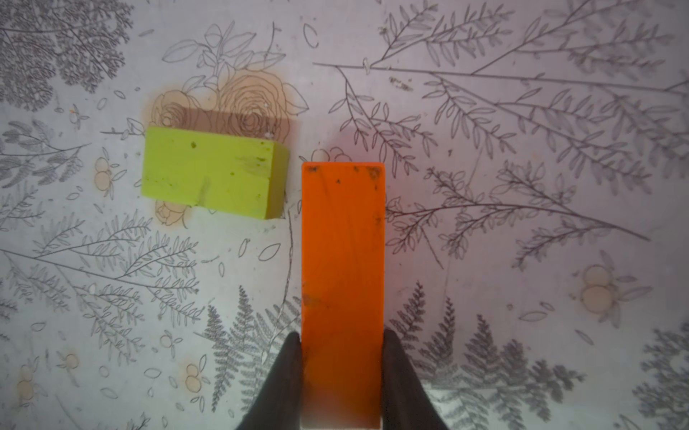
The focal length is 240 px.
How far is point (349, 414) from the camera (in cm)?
8.2
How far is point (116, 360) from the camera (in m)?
0.131
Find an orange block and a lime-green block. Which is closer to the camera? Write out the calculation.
Orange block: pixel (343, 189), depth ≈ 7.8 cm
Lime-green block: pixel (221, 172), depth ≈ 9.9 cm
Compare the depths: 7.8 < 9.9
Closer: orange block
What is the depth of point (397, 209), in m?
0.100
